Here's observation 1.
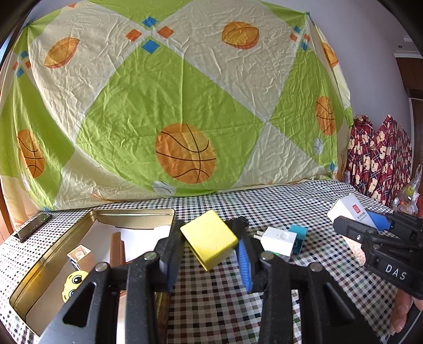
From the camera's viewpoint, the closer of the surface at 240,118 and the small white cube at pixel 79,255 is the small white cube at pixel 79,255.
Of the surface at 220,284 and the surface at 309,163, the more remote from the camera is the surface at 309,163.
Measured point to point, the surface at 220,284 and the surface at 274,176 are 40 cm apart.
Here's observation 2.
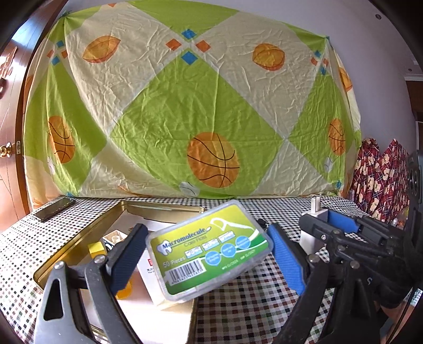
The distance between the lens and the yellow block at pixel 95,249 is 18 cm.
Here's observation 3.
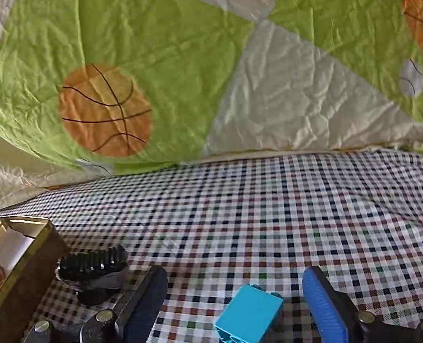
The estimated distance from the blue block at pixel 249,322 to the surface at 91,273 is 14 cm.
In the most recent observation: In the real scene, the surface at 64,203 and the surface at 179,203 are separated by 24 cm, point to point.
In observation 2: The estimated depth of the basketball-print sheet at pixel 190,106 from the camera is 41 cm.
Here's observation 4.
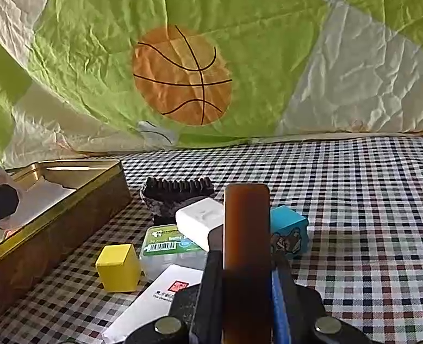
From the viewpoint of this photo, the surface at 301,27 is 42 cm away.
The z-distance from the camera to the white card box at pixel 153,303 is 19 cm.
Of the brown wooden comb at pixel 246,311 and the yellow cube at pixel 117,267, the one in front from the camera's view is the brown wooden comb.
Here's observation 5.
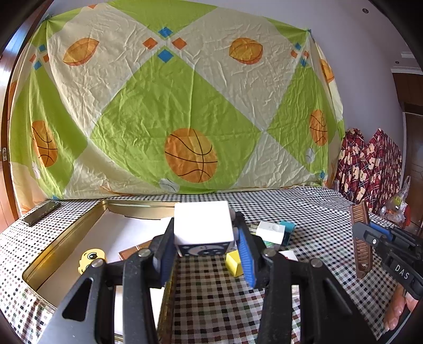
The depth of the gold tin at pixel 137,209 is 34 cm.
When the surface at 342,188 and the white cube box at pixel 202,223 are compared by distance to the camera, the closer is the white cube box at pixel 202,223.
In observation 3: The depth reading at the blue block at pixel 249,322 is 12 cm.
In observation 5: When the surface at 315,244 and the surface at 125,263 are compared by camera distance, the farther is the surface at 315,244.
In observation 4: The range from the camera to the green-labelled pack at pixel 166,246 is 25 cm.
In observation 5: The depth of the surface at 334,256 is 20 cm.
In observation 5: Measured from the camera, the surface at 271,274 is 6 cm away.
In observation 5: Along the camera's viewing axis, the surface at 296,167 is 56 cm out.
